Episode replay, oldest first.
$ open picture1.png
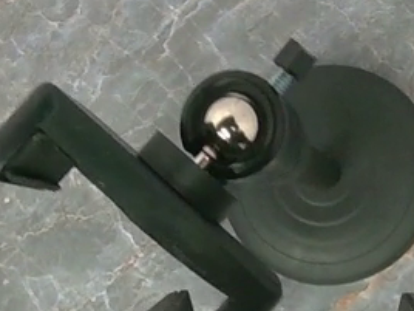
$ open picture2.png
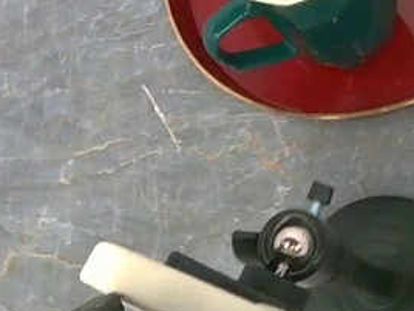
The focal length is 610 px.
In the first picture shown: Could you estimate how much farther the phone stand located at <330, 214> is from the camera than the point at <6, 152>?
6.1 inches.
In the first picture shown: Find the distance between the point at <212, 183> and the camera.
5.6 inches.
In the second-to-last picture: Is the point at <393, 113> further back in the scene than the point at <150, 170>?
Yes.
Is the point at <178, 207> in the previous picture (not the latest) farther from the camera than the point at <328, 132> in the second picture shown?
No.
